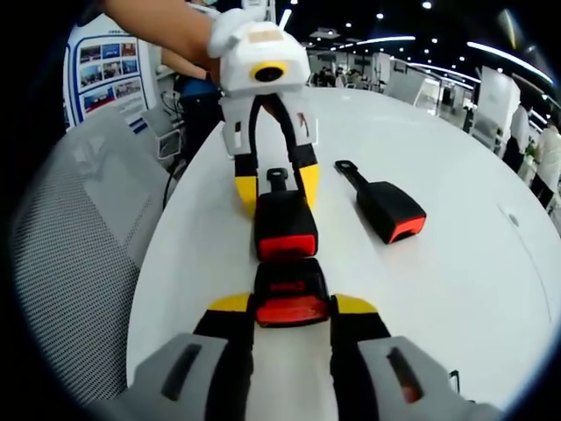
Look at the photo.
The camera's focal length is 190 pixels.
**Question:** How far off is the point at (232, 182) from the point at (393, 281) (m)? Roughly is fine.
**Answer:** 0.23 m or so.

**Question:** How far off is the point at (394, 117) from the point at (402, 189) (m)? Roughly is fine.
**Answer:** 0.49 m or so.

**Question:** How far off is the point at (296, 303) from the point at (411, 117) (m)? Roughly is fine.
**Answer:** 0.86 m or so.

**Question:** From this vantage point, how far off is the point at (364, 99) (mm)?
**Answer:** The point at (364, 99) sits about 795 mm away.

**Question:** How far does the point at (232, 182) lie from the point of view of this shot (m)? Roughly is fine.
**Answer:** The camera is 0.25 m from the point at (232, 182).

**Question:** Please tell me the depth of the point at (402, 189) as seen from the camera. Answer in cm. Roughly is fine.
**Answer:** 22 cm, roughly.

